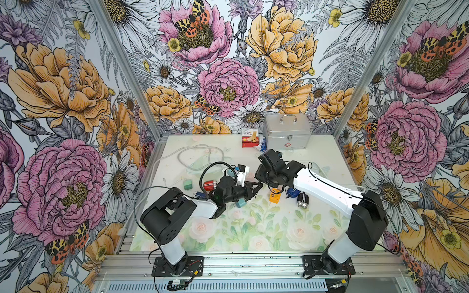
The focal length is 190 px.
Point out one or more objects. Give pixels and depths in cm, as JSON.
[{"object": "red white bandage box", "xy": [250, 138], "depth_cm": 117.5}]
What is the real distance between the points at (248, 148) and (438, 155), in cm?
82.1
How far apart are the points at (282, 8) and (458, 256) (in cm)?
105.4
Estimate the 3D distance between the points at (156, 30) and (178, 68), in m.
0.173
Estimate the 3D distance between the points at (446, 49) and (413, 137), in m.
0.302
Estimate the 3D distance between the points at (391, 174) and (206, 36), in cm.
102.7
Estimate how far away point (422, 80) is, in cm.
68.0
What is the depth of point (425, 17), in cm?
66.6
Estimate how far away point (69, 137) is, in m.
0.618
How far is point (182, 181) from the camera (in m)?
1.008
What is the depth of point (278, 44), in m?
0.849
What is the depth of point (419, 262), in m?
0.700
